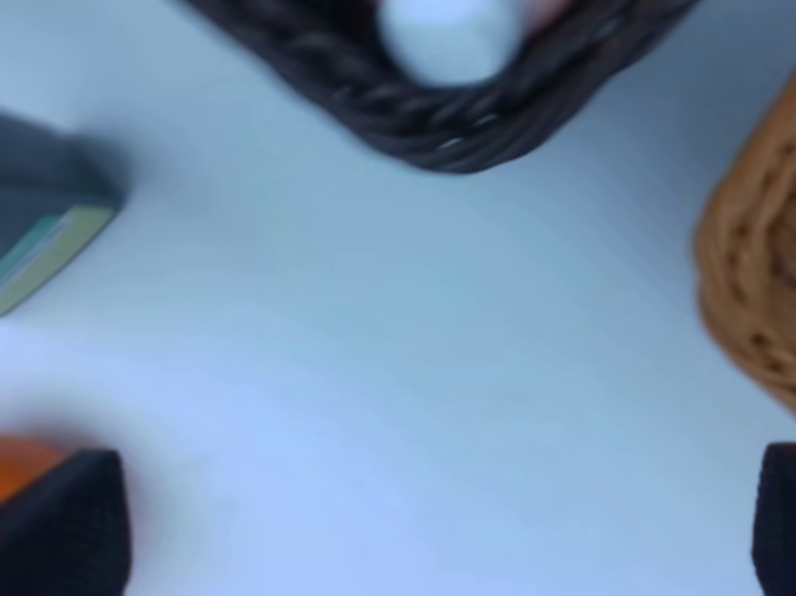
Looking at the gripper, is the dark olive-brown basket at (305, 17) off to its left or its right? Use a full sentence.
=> In this image, the dark olive-brown basket at (305, 17) sits on the gripper's left.
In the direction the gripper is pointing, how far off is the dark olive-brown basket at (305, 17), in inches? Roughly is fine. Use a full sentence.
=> The axial distance from the jaws to the dark olive-brown basket at (305, 17) is 3 inches.
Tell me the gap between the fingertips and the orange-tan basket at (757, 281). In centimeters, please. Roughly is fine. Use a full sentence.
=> The straight-line distance between the gripper tips and the orange-tan basket at (757, 281) is 11 centimeters.
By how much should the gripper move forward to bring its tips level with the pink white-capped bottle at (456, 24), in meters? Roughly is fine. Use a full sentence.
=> The remaining forward travel before the fingers are even with the pink white-capped bottle at (456, 24) is 0.08 meters.
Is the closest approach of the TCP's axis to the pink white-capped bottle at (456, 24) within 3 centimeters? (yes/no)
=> no
